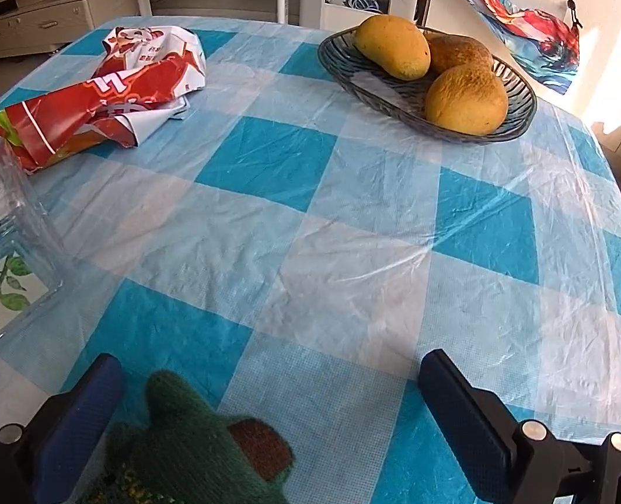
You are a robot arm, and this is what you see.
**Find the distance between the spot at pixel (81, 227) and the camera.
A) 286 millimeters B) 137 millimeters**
B

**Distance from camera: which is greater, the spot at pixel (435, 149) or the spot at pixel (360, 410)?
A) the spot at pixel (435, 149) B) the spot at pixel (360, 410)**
A

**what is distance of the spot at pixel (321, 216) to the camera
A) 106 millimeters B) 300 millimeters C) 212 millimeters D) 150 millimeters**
D

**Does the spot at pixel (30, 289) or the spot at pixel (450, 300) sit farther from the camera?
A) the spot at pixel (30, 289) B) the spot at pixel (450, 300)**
B

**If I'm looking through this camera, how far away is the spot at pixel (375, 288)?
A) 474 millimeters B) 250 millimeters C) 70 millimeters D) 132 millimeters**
D

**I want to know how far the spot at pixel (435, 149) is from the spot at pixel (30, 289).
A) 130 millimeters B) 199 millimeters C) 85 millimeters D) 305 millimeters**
B

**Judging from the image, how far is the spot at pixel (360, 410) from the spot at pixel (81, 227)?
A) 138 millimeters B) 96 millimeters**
A

